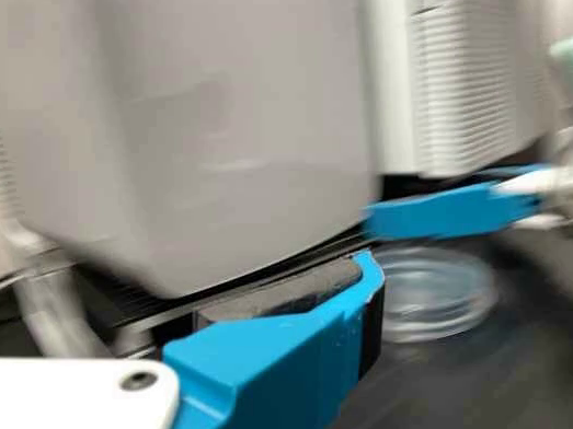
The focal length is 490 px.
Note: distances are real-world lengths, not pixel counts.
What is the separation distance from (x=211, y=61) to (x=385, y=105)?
213mm

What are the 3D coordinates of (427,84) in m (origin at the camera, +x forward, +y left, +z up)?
(0.462, -0.134, 0.123)

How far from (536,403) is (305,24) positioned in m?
0.308

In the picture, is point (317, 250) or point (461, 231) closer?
point (461, 231)

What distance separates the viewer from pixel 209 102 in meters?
0.341

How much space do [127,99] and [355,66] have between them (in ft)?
0.728

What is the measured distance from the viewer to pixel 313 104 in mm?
410

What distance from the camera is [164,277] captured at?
1.098ft

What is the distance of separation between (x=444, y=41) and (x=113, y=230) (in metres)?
0.328

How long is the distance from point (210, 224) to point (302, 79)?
5.59 inches

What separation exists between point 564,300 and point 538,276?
1.54 inches

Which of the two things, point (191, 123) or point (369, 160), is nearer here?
point (191, 123)

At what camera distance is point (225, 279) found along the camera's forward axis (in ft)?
1.211

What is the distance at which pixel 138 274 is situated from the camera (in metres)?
0.330

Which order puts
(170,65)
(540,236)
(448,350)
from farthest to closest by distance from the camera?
1. (540,236)
2. (170,65)
3. (448,350)

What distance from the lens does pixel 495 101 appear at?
1.684 ft

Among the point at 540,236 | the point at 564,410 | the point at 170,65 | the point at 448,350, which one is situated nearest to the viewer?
the point at 564,410

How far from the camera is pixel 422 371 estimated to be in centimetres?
24.4

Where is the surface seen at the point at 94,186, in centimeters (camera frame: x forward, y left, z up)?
(32.7, 12.5, 1.8)

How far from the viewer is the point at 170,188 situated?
32.9 cm

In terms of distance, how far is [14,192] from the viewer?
19.85 inches

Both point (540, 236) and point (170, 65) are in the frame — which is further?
point (540, 236)

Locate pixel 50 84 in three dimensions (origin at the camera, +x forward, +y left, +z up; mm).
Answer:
(330, 155, 86)
